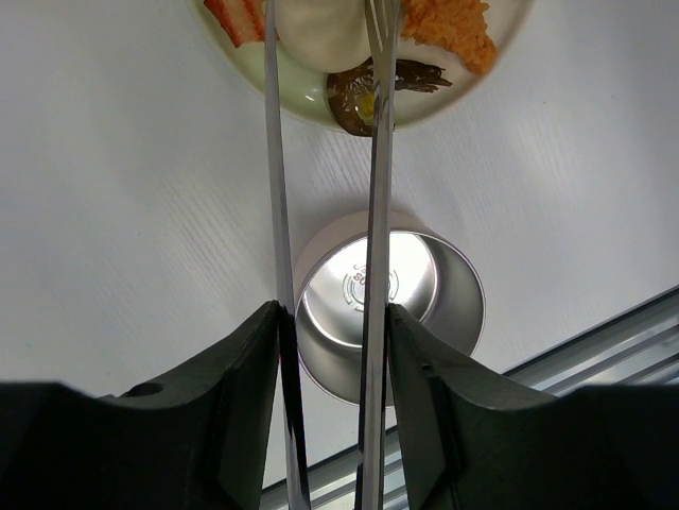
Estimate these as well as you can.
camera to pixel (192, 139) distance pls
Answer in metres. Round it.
0.25 metres
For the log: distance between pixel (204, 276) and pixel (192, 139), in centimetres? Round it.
9 centimetres
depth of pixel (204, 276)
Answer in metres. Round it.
0.28 metres
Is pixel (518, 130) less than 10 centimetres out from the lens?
no
